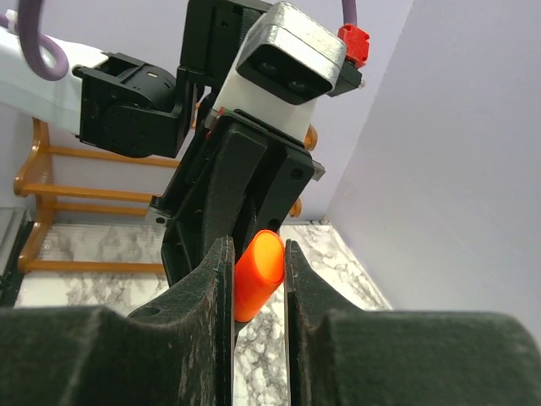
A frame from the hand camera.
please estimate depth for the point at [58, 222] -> 25.5 in
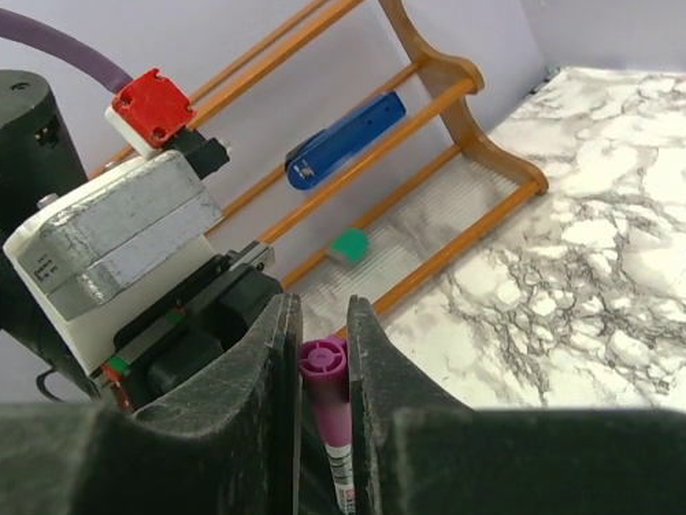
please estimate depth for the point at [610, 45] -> 27.5 in
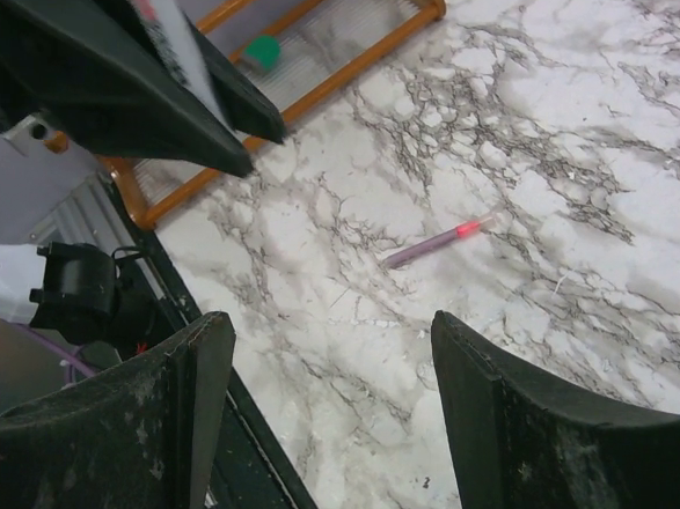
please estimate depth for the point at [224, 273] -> 21.7 in
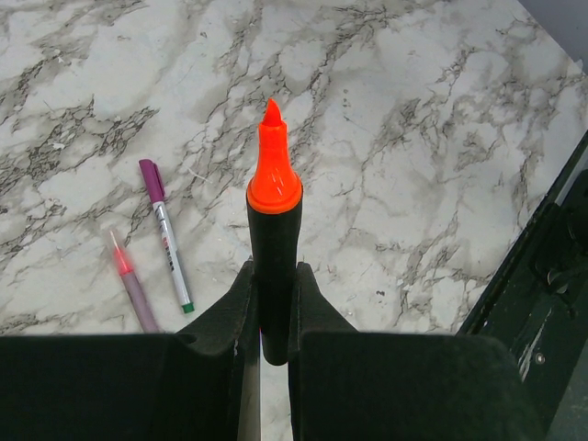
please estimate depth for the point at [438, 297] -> 15.2 in
